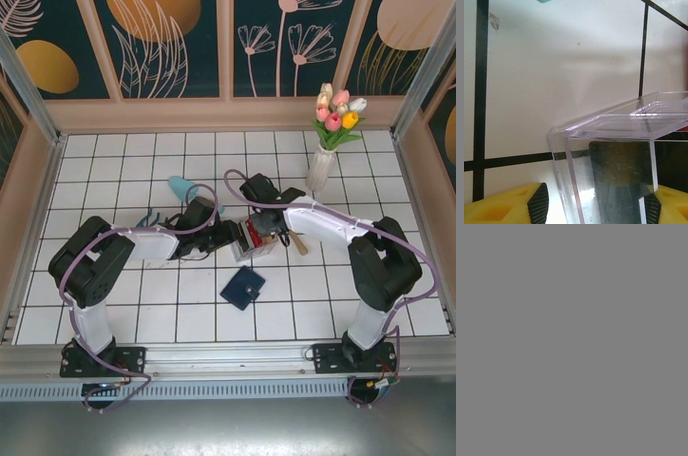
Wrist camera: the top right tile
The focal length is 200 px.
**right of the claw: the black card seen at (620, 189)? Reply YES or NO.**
YES.

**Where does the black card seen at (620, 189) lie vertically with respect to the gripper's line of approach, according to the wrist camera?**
0.6 centimetres up.

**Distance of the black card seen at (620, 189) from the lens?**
~8.8 centimetres.

